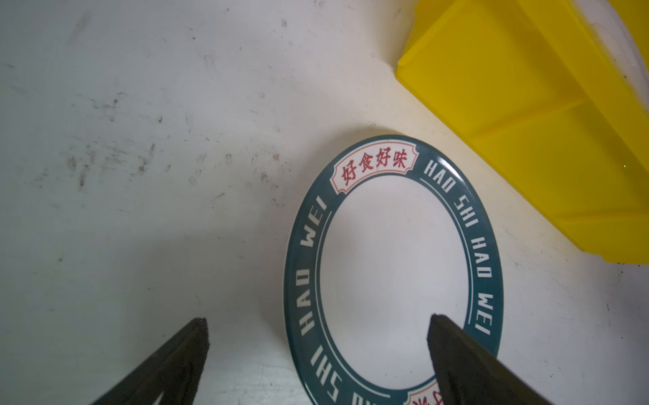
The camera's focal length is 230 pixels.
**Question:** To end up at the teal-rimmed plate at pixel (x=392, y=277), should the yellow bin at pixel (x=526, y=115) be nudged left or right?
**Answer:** left

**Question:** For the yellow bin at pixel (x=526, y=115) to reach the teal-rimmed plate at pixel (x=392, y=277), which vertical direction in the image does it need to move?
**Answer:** down

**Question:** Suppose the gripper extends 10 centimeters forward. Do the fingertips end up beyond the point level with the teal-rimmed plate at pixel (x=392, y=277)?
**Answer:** yes

